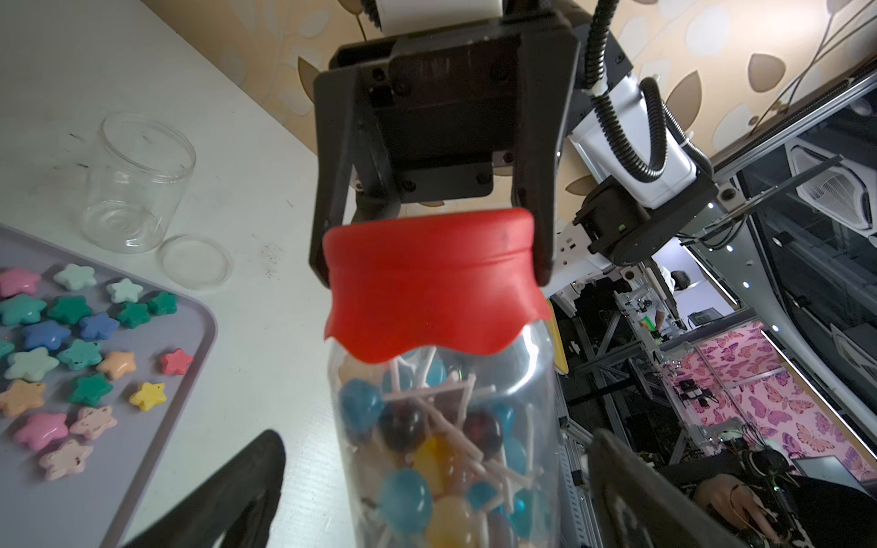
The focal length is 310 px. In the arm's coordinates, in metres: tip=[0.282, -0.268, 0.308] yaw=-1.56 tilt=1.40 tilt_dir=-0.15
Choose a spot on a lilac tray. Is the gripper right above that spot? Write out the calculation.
Lilac tray: at (74, 510)
Spot straight below the gripper: (438, 445)
Error right in the image ≈ -0.077 m
Error up in the image ≈ 0.023 m (measured parallel to the ground, though from here the point appears below the landing spot)
Image right, in the arm's axes = (cos(yaw), sin(yaw)) = (cos(-1.56), sin(-1.56)) = (0.011, -1.000)
Image up, in the arm's axes = (-sin(yaw), cos(yaw)) = (1.000, 0.011)
Move = error right × image right + error up × image up = -0.077 × (0.011, -1.000) + 0.023 × (1.000, 0.011) = (0.022, 0.077) m
Target = tip + move = (0.282, -0.268) + (0.022, 0.077) = (0.304, -0.191) m
Distance to move = √(0.022² + 0.077²) = 0.080 m
Lined up (within 0.02 m)? 0.080 ≥ 0.02, so no
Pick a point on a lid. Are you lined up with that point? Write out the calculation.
Lid: at (196, 261)
Spot straight below the gripper: (438, 445)
Error right in the image ≈ -0.121 m
Error up in the image ≈ 0.240 m
Image right, in the arm's axes = (cos(yaw), sin(yaw)) = (cos(-1.56), sin(-1.56)) = (0.011, -1.000)
Image up, in the arm's axes = (-sin(yaw), cos(yaw)) = (1.000, 0.011)
Move = error right × image right + error up × image up = -0.121 × (0.011, -1.000) + 0.240 × (1.000, 0.011) = (0.239, 0.124) m
Target = tip + move = (0.282, -0.268) + (0.239, 0.124) = (0.521, -0.144) m
Distance to move = √(0.239² + 0.124²) = 0.269 m
Lined up (within 0.02 m)? 0.269 ≥ 0.02, so no
